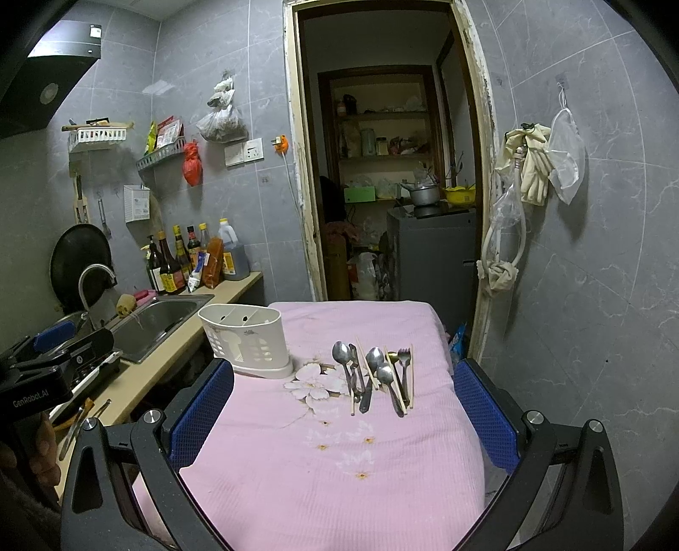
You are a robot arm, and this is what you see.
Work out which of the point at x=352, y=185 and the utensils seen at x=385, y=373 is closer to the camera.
The utensils seen at x=385, y=373
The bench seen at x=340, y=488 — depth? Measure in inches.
About 10.0 inches
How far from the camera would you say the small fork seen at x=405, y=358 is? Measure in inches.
About 19.3 inches
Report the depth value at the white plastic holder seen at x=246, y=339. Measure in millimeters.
About 443 millimeters
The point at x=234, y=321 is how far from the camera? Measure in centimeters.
About 51.4 centimeters
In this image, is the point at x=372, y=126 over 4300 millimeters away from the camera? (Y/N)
N
